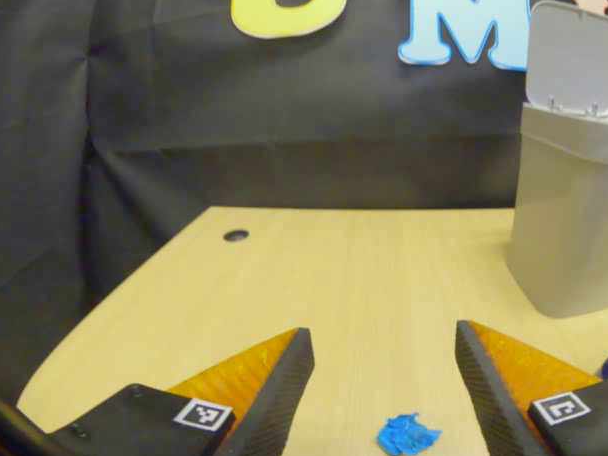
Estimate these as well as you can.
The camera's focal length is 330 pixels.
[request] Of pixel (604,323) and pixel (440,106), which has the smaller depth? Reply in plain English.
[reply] Pixel (604,323) is nearer the lens.
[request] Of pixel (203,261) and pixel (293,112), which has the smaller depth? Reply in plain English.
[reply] Pixel (203,261) is nearer the lens.
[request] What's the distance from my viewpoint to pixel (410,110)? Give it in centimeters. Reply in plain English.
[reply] I'd say 69.6 cm.
